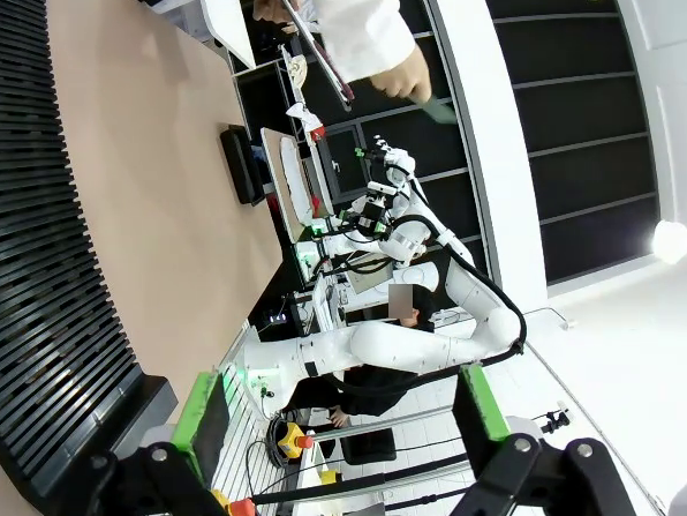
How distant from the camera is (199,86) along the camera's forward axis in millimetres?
776

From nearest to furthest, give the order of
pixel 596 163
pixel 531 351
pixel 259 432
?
pixel 259 432 < pixel 531 351 < pixel 596 163

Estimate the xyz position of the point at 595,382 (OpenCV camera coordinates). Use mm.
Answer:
(2434, 1200, 3409)

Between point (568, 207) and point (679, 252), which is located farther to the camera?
point (568, 207)

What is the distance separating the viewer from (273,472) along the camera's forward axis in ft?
3.334

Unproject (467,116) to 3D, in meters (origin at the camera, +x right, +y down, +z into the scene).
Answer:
(1.447, -1.658, 4.556)

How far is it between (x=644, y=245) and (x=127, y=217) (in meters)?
6.641

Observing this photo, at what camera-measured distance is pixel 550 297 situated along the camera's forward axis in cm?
526.0

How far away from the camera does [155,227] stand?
496 mm

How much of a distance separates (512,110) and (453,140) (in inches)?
32.51

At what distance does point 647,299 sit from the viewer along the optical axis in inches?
167.66

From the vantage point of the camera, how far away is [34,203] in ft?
0.836

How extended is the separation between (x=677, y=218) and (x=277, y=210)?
5.595 meters

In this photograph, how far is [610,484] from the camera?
3.23 inches

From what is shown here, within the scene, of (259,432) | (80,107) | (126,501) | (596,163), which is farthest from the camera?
(596,163)

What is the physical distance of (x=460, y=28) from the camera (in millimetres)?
4188

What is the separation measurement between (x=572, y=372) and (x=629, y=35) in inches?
177.46

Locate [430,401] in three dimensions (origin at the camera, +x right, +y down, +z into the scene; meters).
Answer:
(0.860, 1.412, 3.911)

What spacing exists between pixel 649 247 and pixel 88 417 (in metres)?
6.817

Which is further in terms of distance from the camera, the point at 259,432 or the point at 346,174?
the point at 346,174

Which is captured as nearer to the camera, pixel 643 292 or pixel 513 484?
pixel 513 484

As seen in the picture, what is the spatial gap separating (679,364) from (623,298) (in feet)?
5.197

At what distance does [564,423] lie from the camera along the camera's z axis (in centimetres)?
69.7
